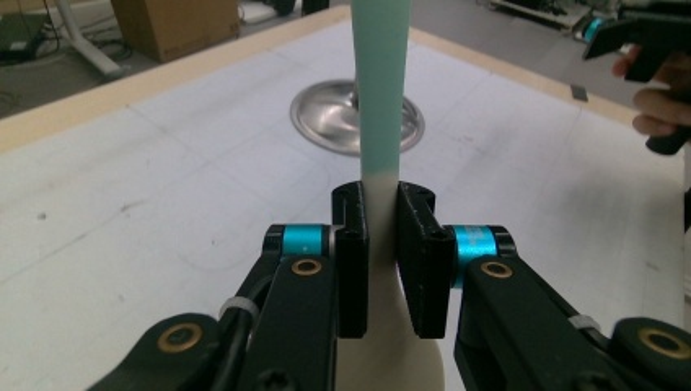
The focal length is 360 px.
(1) camera to pixel 489,124 distance pls
I need it in mm. A rough figure will do. Answer in JSON.
Solution: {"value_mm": 418}
(2) Taking depth into account, what's the distance between pixel 665,212 and the spatula located at 378,123 in mm? A rough figure will do. Answer in JSON.
Solution: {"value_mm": 398}
(3) Compare pixel 603,241 with the spatula located at 378,123: which one is closer to the camera? Answer in JSON.
Solution: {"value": "spatula located at 378,123"}
(4) Let me check the distance from pixel 489,124 to pixel 603,241. I need it in mm. A rough figure will do. Answer in JSON.
Solution: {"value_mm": 177}
(5) Camera-to-pixel 563,279 range in mm? A rough figure will do. Answer in JSON.
Solution: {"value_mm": 271}
(6) Depth of pixel 437,243 from the viewer in mm? A rough figure will do. Answer in JSON.
Solution: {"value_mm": 72}
